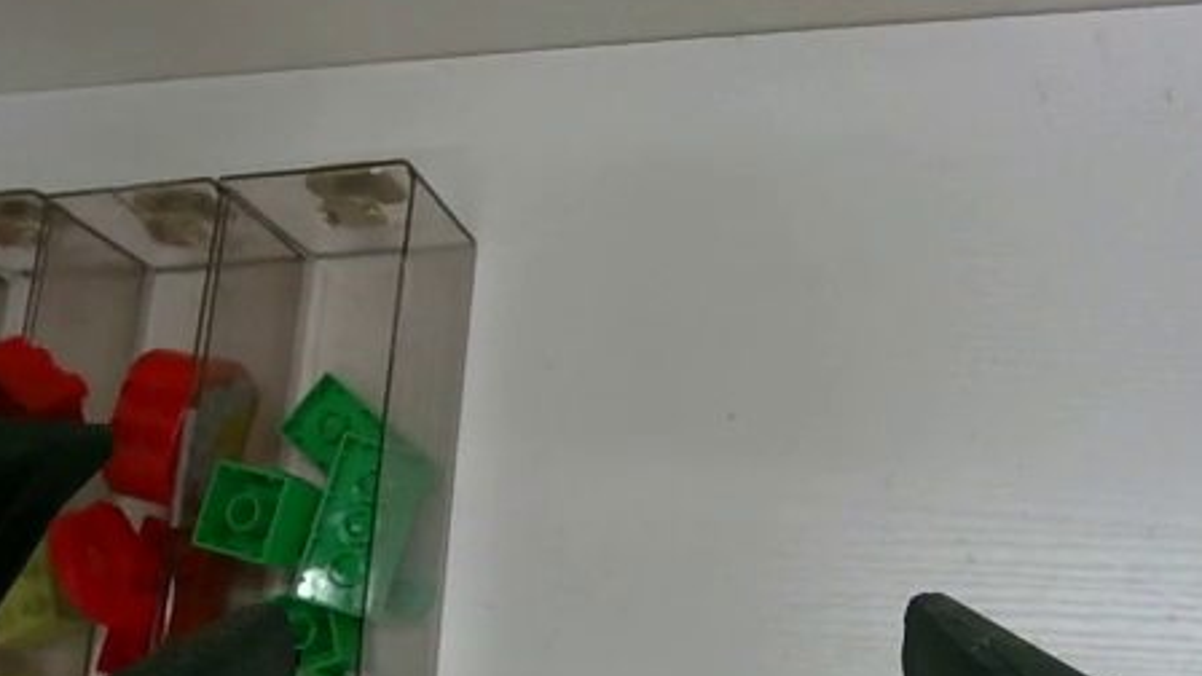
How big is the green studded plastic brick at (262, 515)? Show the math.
Actual span ≈ 3.9 cm
Edge pixels: (205, 497), (309, 531)
Span in the image = √((309 - 205)² + (531 - 497)²) = 109 px
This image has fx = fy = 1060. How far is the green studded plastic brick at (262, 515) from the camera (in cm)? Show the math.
Depth = focal length × actual span / span in the image = 1060 × 3.9 / 109 = 37.9 cm
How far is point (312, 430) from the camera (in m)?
0.422
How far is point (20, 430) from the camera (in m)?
0.299
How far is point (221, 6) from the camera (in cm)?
44.1
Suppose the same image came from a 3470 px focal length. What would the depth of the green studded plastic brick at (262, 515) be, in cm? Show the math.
Depth = focal length × actual span / span in the image = 3470 × 3.9 / 109 = 124.2 cm
